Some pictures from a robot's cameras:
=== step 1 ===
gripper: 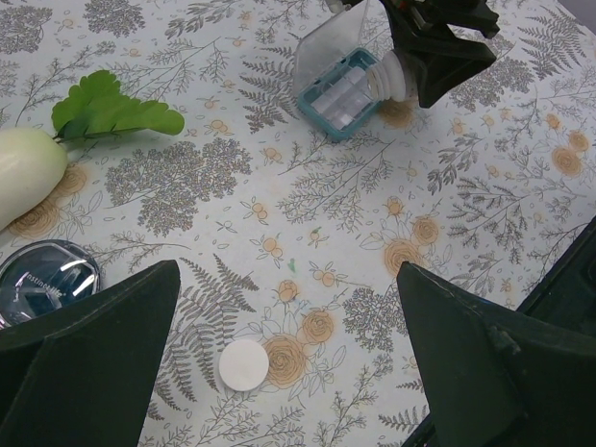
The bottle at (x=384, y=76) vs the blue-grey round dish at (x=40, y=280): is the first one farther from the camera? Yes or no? yes
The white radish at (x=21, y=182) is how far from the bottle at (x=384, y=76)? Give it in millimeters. About 320 mm.
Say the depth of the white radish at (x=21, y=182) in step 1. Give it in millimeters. Close to 274 mm.
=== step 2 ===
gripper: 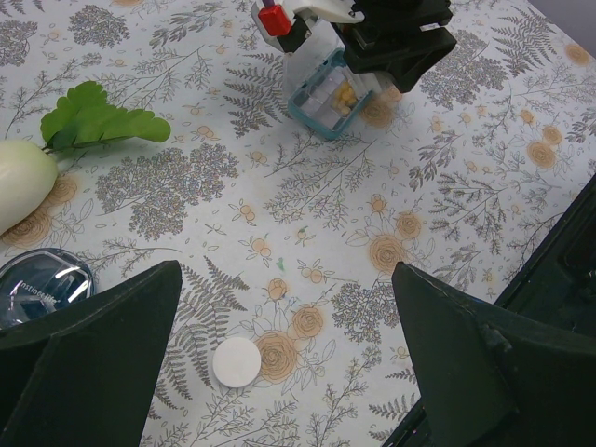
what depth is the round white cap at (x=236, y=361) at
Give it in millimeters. Depth: 298 mm.
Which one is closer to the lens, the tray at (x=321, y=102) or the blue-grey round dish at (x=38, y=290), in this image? I'd say the blue-grey round dish.
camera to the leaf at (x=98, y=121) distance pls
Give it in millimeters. I'd say 315 mm.
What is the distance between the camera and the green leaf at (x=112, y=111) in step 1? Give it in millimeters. 315 mm from the camera.
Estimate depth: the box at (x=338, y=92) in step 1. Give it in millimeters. 410 mm from the camera.
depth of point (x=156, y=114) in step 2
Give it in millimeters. 366 mm from the camera.
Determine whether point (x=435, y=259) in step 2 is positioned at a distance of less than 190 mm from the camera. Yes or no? no
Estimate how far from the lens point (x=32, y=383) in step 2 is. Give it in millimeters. Approximately 64 mm.
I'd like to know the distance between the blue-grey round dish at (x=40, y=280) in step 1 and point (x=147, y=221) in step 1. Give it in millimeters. Roughly 90 mm.
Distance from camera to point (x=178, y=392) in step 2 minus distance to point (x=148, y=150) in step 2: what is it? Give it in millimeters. Depth difference is -66 mm.
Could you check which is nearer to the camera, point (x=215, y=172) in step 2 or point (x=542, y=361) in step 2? That's point (x=542, y=361) in step 2.
